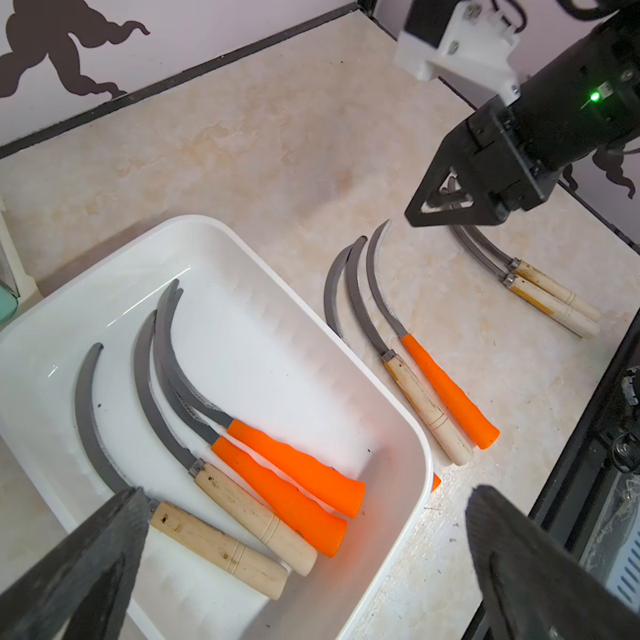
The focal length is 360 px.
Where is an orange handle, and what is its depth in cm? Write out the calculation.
Position in the image: (321, 527)
Edge pixels: (220, 459), (341, 541)
Size in pixels = sqrt((341 - 220)**2 + (541 - 459)**2) = 146 px
Real size ~ 13.2 cm
Distance = focal length * real size / size in pixels = 360 * 13.2 / 146 = 32.5 cm
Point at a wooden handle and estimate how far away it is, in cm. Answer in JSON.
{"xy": [446, 432], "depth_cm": 39.0}
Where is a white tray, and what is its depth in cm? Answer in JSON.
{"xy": [261, 354], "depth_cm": 40.1}
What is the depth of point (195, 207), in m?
0.462
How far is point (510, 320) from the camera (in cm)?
48.9
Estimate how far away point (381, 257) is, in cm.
48.8
